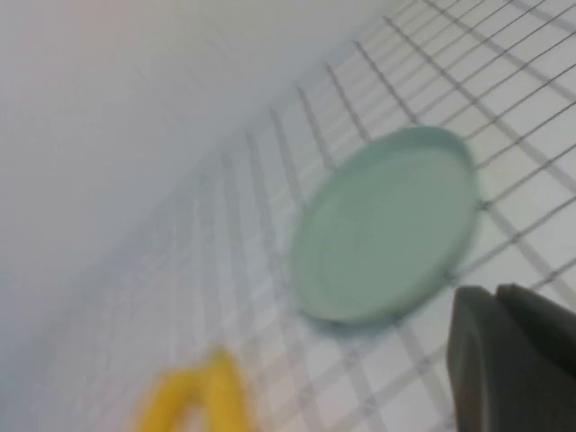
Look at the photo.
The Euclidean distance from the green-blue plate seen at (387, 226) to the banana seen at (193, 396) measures 23 cm.
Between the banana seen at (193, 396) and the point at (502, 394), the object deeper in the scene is the banana seen at (193, 396).
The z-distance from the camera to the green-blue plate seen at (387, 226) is 44 cm.
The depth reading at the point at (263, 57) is 72 cm.
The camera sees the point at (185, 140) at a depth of 78 cm.
